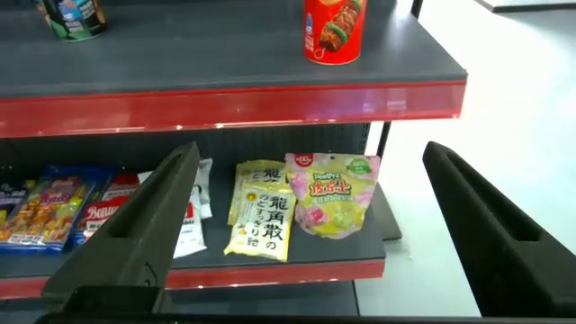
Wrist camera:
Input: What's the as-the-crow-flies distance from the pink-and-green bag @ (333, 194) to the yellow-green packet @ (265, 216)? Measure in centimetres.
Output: 16.9 centimetres
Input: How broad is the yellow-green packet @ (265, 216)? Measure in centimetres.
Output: 11.8 centimetres
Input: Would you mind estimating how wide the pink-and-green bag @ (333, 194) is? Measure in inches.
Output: 6.0 inches
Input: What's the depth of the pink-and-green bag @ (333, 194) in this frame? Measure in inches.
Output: 22.9 inches
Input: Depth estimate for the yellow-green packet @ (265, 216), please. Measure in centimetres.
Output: 66.1 centimetres
